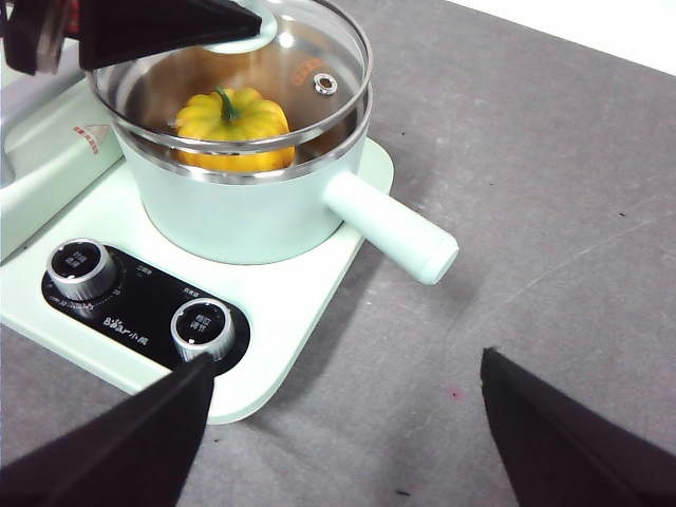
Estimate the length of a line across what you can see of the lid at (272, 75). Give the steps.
Physical size ≈ 15.1 cm
Edges: (134, 133), (364, 37)
Size in the image = √((364 - 134)² + (133 - 37)²) = 249 px
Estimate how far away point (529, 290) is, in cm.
39.7
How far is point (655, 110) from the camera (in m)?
0.566
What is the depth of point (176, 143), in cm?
24.0
